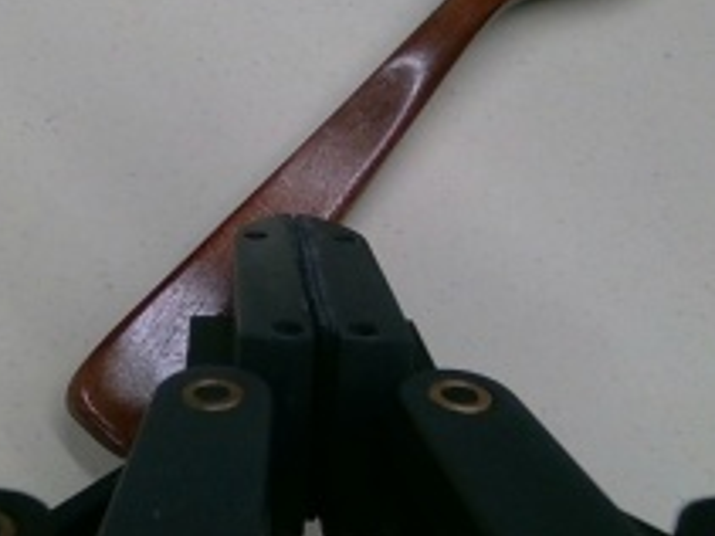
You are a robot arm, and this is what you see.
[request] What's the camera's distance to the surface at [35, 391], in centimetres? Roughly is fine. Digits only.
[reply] 10
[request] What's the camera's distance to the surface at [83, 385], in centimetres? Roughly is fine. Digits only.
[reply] 9
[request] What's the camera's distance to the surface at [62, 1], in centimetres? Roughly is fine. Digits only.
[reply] 13
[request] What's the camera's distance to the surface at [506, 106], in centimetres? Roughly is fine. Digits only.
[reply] 14
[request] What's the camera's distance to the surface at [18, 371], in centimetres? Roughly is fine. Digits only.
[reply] 10
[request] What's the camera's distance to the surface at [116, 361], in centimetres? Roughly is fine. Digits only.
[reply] 9
